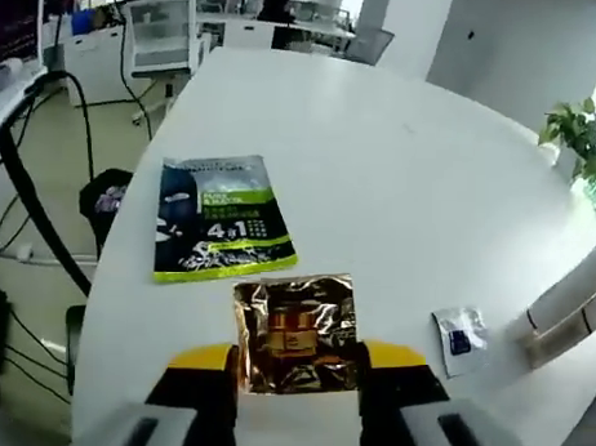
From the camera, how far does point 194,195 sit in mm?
258

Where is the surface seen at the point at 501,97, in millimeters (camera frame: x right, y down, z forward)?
(2179, -1339, 2075)

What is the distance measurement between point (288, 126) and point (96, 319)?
1.157 ft

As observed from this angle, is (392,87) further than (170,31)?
No

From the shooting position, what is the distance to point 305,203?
0.925 ft

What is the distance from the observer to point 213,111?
1.308ft

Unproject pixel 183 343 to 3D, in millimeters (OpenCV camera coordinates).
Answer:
(-79, 84, 165)

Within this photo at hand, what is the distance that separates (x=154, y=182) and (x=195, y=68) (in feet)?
5.24

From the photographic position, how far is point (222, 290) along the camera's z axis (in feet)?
0.65

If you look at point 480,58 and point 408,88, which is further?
point 480,58

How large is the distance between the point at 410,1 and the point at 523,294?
291.4cm

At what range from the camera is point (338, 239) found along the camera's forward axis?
25.6cm

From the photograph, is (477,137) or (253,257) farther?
(477,137)

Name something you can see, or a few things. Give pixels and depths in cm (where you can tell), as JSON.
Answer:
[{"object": "crinkled gold foil sachet", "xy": [294, 331], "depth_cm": 11.3}, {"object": "white oval table", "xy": [421, 188], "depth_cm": 34.5}, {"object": "green potted plant", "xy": [579, 141]}, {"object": "flat black-and-green printed pouch", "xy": [217, 218], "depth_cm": 24.4}, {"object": "long white tube", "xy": [578, 293]}]

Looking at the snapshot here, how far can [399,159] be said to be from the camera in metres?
0.39

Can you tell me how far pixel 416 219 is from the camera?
0.973 feet

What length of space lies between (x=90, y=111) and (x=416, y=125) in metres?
2.69

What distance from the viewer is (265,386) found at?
0.10m
